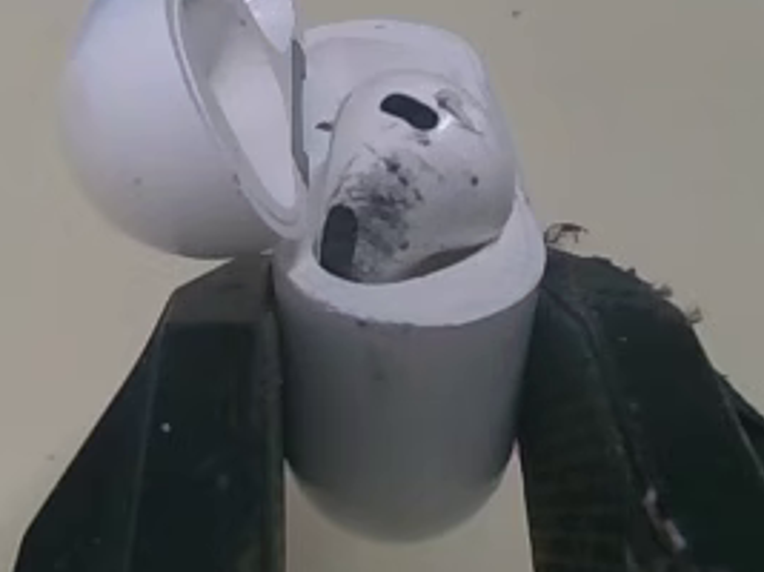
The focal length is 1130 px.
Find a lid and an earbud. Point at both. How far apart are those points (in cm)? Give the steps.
Lid: at (187, 61), depth ≈ 7.6 cm
Earbud: at (416, 181), depth ≈ 7.6 cm
Gap in the image plane ≈ 1.7 cm
Depth gap = 7.6 − 7.6 = 0.0 cm
Straight-line distance = √(gap in the image plane² + depth gap²) = √(1.7² + 0.0²) = 1.7 cm
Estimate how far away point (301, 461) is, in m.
0.086
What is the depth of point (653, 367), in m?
0.071
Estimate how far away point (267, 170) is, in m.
0.078
